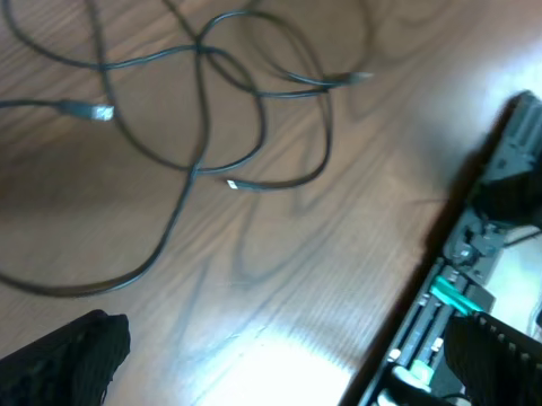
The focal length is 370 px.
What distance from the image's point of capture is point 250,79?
1.371ft

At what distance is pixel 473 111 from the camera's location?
49.9 centimetres

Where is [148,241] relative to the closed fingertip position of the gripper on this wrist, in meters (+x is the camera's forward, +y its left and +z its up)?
(0.262, 0.121, -0.003)

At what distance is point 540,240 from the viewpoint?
49.4 centimetres

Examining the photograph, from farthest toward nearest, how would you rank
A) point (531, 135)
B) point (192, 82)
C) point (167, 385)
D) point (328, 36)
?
point (531, 135), point (328, 36), point (192, 82), point (167, 385)

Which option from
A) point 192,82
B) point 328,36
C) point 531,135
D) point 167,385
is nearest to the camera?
point 167,385

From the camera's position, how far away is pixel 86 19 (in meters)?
0.383

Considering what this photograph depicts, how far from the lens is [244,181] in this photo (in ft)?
1.290

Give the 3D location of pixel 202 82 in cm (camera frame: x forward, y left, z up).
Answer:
(40.3, 7.4, 13.1)

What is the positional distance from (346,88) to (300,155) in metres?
0.111

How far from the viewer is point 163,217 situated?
365 mm

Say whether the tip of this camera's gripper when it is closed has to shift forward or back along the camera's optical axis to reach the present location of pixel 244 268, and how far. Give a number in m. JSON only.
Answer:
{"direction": "forward", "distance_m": 0.280}

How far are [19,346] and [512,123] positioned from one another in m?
0.611

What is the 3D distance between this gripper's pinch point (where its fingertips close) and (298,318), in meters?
0.298

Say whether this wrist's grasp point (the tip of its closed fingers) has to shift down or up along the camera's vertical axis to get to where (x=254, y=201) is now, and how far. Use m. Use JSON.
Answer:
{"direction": "up", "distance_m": 0.036}

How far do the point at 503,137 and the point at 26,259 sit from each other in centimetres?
56.1

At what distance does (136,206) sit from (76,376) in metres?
0.291

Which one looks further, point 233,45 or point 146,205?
point 233,45

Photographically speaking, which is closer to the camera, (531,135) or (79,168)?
(79,168)

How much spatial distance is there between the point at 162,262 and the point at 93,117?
15.6 centimetres

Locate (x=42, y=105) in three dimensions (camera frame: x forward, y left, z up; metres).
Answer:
(0.356, 0.216, 0.093)

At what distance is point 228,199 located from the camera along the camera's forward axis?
385 millimetres

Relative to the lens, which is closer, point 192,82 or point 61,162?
point 61,162

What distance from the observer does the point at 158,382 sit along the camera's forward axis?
33.5 centimetres

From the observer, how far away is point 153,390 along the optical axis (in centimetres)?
33.3

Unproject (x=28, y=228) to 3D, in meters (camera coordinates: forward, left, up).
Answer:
(0.333, 0.214, -0.022)

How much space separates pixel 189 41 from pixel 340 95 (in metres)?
0.185
